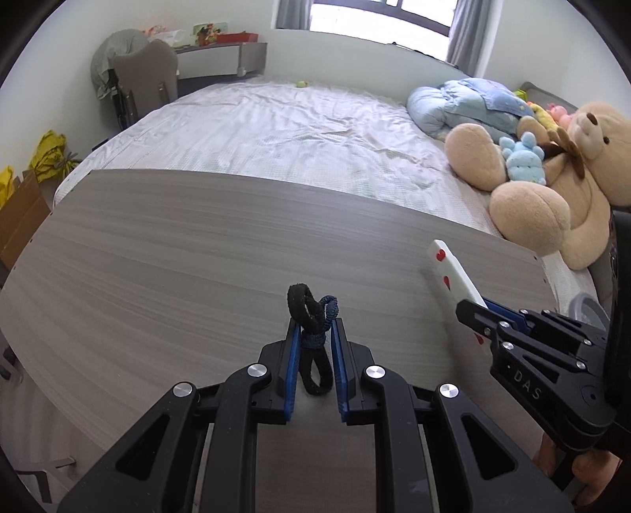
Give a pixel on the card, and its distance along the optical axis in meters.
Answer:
(454, 272), 0.166 meters

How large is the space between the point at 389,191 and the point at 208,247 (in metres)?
0.400

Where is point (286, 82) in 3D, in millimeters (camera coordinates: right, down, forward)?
(-172, -1069, 1117)

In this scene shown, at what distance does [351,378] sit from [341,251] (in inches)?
5.86

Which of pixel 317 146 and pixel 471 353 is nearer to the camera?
pixel 471 353

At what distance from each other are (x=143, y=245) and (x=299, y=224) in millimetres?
157

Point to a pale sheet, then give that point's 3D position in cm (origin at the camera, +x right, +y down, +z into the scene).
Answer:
(296, 130), at (-5.5, -38.1, 61.3)

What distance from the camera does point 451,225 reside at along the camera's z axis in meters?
0.271

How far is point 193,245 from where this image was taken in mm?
198

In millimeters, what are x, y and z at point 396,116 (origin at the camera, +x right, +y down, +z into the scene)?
(382, -703, 949)

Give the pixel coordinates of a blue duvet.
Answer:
(465,103)

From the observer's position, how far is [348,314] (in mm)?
178

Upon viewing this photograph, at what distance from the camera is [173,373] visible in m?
0.129

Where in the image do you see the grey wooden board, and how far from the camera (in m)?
[178,253], 0.190 m

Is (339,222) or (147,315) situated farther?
(339,222)

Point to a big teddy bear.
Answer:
[552, 178]

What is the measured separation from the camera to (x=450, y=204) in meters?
0.501

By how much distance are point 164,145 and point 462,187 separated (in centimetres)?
84.3

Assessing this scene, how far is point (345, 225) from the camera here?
0.239m

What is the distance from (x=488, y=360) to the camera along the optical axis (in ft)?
0.531

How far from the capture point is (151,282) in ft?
0.550

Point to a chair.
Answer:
[146,79]

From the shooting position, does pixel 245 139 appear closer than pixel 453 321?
No
